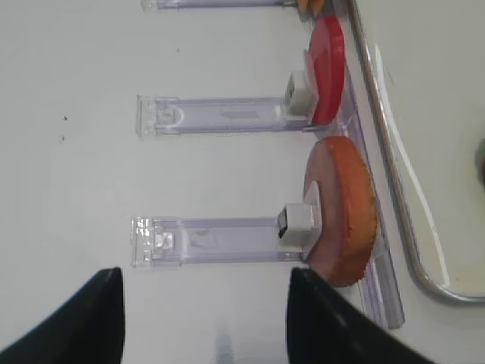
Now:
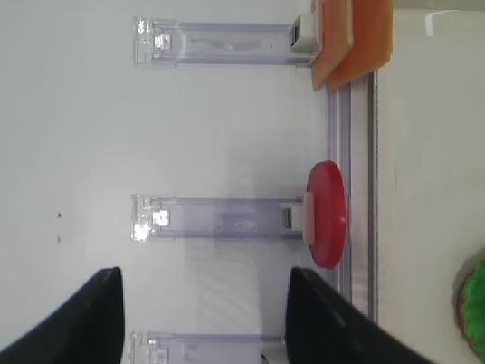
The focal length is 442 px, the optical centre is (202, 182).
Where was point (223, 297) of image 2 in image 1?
[232, 184]
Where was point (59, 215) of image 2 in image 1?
[65, 118]
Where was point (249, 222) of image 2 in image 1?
[253, 117]
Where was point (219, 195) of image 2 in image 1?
[222, 96]
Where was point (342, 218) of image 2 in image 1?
[339, 39]
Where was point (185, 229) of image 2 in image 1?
[190, 125]
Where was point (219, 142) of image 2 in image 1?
[219, 57]
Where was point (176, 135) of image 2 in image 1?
[179, 53]
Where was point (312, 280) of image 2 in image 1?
on the gripper
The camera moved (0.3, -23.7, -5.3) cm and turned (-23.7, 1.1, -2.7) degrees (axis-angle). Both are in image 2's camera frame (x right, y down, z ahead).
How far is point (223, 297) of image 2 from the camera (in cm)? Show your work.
In image 1: (232, 184)
Lens distortion: small
Without the rotation = (232, 184) rotated by (23.7, -1.1, 2.7) degrees = (230, -8)
Parallax in y = -8 − 297 = -305 px
Pixels from centre = -8 − 182 = -190 px
Depth = (focal length × move down − pixels from centre × move ahead) / parallax = (442 × (-23.7) − (-190) × (-5.3)) / (-305) = (-10475.4 − 1007) / (-305) = -11482.4 / (-305) = 37.6 cm
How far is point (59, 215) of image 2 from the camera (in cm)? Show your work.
In image 1: (65, 118)
Lens distortion: small
Without the rotation = (65, 118) rotated by (23.7, -1.1, 2.7) degrees = (40, -103)
Parallax in y = -103 − 215 = -318 px
Pixels from centre = -103 − 182 = -285 px
Depth = (focal length × move down − pixels from centre × move ahead) / parallax = (442 × (-23.7) − (-285) × (-5.3)) / (-318) = (-10475.4 − 1510.5) / (-318) = -11985.9 / (-318) = 37.7 cm
